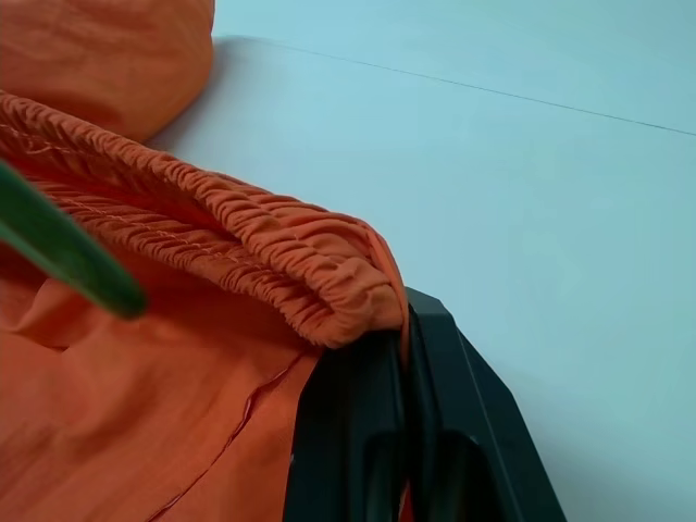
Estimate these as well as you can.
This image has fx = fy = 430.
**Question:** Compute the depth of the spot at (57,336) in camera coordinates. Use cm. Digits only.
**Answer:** 13.5

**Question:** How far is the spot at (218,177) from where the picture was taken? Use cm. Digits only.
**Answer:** 8.3

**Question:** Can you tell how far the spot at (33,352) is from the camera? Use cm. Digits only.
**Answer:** 13.2

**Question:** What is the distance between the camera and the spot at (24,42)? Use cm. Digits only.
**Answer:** 20.4

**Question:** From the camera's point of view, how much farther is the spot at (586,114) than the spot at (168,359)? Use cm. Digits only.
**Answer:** 13.3

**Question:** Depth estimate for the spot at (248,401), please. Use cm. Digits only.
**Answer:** 10.4

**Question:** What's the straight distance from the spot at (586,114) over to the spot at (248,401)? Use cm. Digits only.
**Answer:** 24.9

